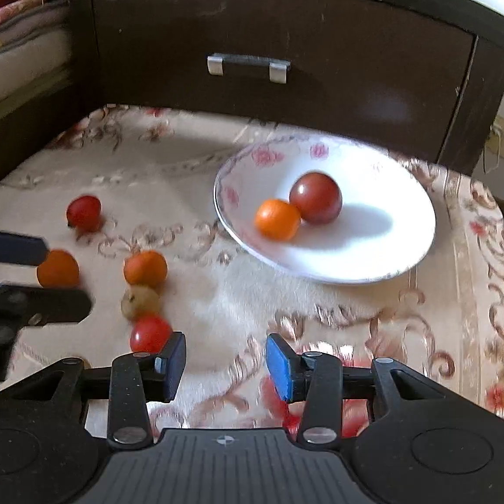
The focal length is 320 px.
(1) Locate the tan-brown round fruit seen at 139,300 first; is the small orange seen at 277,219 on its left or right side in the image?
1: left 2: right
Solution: 2: right
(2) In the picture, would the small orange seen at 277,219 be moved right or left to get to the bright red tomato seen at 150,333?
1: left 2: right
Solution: 1: left
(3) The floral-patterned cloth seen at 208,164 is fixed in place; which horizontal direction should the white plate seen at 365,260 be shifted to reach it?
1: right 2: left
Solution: 2: left
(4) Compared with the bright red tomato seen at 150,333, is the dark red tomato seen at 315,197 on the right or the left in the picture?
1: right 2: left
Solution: 1: right
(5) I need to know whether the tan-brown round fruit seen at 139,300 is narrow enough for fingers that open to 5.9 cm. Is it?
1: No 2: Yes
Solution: 2: Yes
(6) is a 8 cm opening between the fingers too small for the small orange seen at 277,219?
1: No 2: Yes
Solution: 1: No
